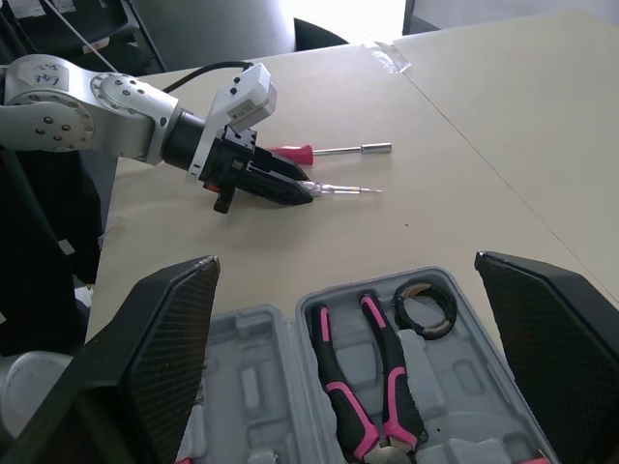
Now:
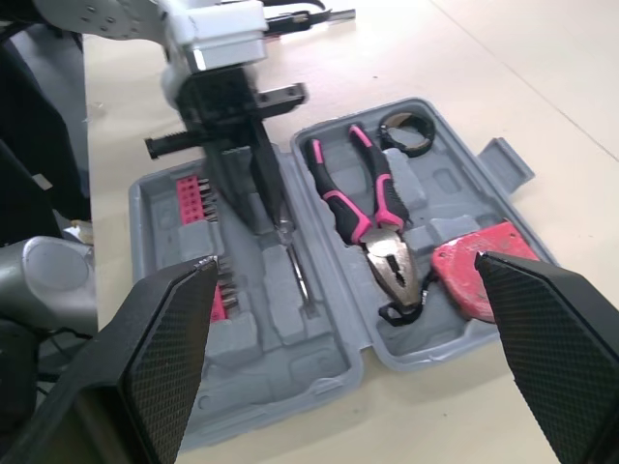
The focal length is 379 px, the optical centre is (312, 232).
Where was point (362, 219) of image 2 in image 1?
[368, 431]
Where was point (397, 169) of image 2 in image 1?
[413, 360]
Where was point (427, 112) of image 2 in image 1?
[448, 287]
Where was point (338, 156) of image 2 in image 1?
[347, 328]
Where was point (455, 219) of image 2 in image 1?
[478, 444]
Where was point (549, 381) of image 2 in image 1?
on the gripper
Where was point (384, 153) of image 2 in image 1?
[398, 336]
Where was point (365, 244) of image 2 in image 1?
[369, 463]
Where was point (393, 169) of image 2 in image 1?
[407, 360]
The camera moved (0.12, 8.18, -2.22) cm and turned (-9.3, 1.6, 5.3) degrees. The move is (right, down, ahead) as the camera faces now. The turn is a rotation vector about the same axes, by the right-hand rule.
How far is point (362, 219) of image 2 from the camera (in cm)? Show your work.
Match in image 1: (368, 431)
Lens distortion: small
Corrected for the turn = (368, 431) rotated by (9.3, -1.6, -5.3) degrees = (368, 353)
Parallax in y = 353 - 219 = 134 px
Pixels from centre = 353 - 232 = 121 px
Depth = (focal length * move down - pixels from centre * move ahead) / parallax = (379 * 8.18 - 121 * (-2.22)) / 134 = (3100.22 - (-268.62)) / 134 = 3368.84 / 134 = 25.1 cm
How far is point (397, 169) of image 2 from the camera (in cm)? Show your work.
Match in image 1: (413, 360)
Lens distortion: small
Corrected for the turn = (413, 360) rotated by (9.3, -1.6, -5.3) degrees = (406, 285)
Parallax in y = 285 - 169 = 116 px
Pixels from centre = 285 - 232 = 53 px
Depth = (focal length * move down - pixels from centre * move ahead) / parallax = (379 * 8.18 - 53 * (-2.22)) / 116 = (3100.22 - (-117.66)) / 116 = 3217.88 / 116 = 27.7 cm
